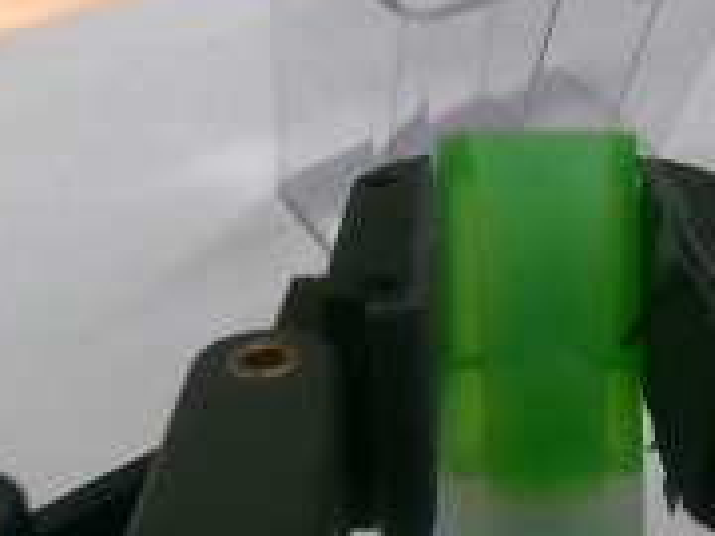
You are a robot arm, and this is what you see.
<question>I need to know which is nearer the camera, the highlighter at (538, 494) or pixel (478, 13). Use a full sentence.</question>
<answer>Of the highlighter at (538, 494) and pixel (478, 13), the one in front from the camera's view is the highlighter at (538, 494).</answer>
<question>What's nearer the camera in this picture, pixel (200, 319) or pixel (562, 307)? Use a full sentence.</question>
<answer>Depth-wise, of pixel (200, 319) and pixel (562, 307), the nearer is pixel (562, 307).</answer>
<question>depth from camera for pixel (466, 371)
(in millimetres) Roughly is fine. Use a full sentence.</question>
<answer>The estimated depth of pixel (466, 371) from the camera is 95 millimeters.</answer>
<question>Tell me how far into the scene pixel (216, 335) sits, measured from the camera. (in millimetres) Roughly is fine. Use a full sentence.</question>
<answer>The scene depth at pixel (216, 335) is 248 millimeters.</answer>
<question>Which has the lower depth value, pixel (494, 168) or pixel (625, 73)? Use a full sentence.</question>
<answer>For pixel (494, 168) versus pixel (625, 73), closer to the camera is pixel (494, 168).</answer>
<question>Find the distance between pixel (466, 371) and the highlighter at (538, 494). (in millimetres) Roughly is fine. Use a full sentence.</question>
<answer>Between pixel (466, 371) and the highlighter at (538, 494), the distance is 16 millimeters.</answer>
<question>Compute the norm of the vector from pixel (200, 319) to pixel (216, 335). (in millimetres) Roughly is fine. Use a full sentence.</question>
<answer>The distance of pixel (200, 319) from pixel (216, 335) is about 7 millimeters.</answer>
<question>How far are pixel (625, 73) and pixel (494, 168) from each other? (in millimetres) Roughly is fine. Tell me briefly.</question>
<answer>Straight-line distance, pixel (625, 73) to pixel (494, 168): 161 millimeters.</answer>
